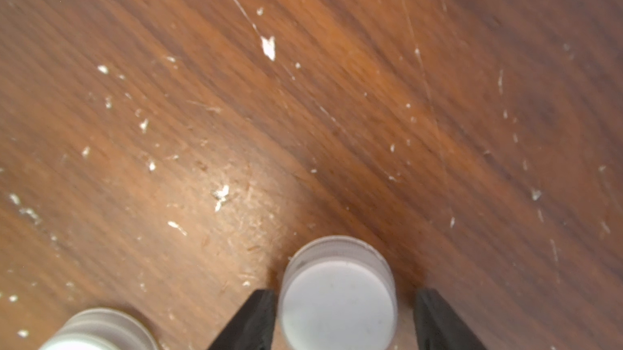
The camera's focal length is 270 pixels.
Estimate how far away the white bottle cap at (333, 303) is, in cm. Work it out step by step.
Physical size ≈ 3.7 cm
Endpoints: (279, 303), (396, 303)
Size in pixels = 396 - 279 = 117 px
Depth = focal length · physical size / size in pixels = 270 · 3.7 / 117 = 8.5 cm
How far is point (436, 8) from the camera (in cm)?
8.8
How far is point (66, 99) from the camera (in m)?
0.093
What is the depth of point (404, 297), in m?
0.102
